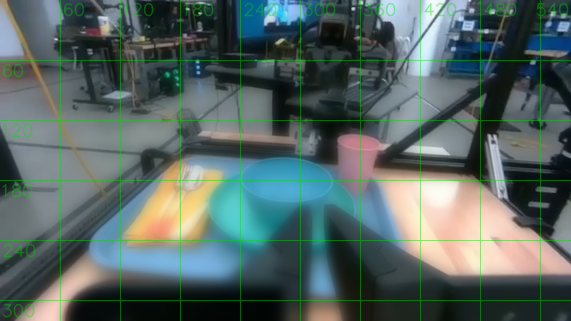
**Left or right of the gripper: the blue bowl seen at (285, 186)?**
left

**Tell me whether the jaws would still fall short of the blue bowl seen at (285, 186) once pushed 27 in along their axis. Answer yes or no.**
no

